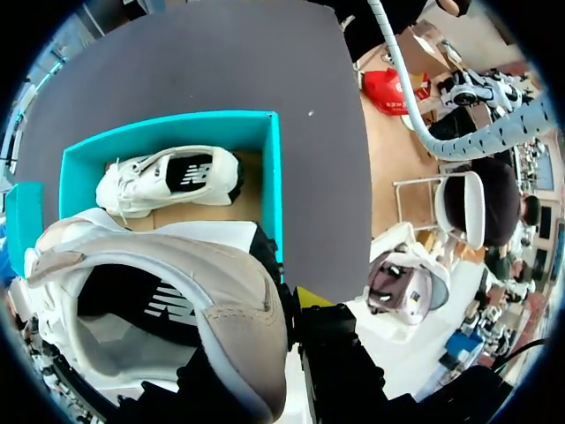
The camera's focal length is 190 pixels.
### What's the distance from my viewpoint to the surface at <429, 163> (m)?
about 1.275 m

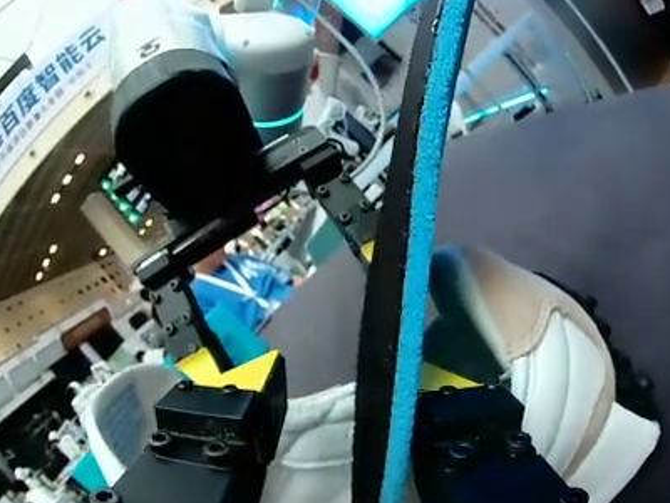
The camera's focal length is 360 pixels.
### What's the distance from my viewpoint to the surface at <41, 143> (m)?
about 4.666 m

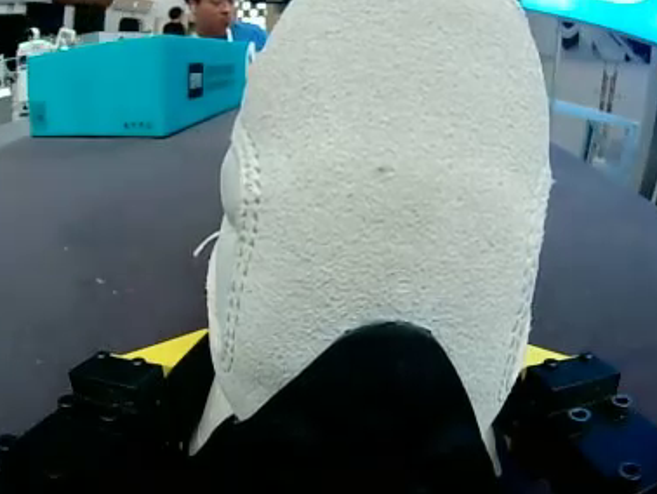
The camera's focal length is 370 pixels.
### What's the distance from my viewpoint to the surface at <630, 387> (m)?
about 0.111 m

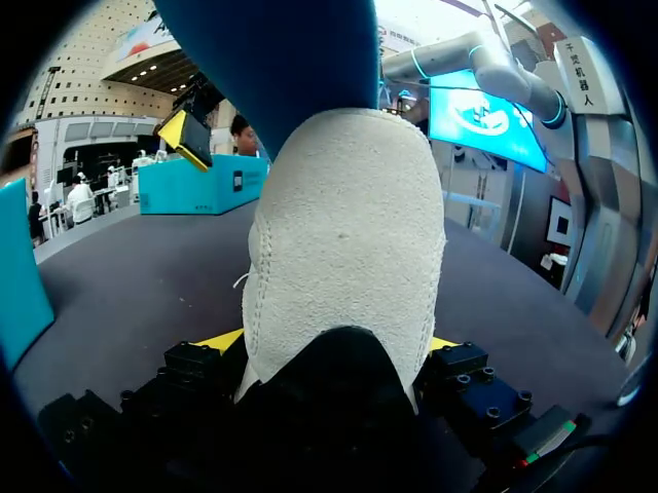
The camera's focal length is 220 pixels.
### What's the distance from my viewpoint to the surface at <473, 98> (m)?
about 0.991 m

